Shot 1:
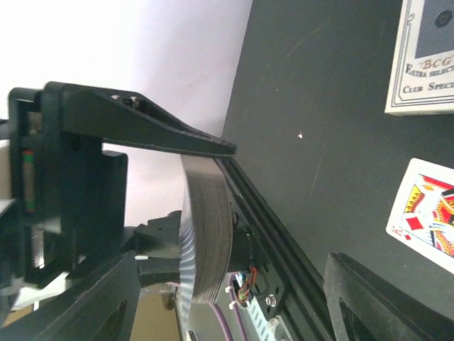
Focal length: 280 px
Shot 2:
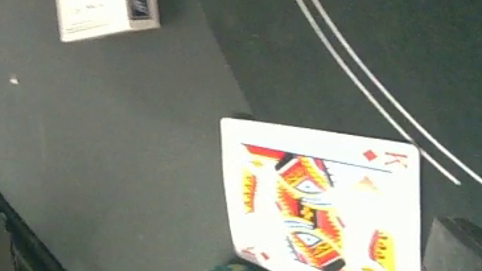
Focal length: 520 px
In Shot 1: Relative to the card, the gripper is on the left.
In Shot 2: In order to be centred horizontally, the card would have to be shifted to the left.
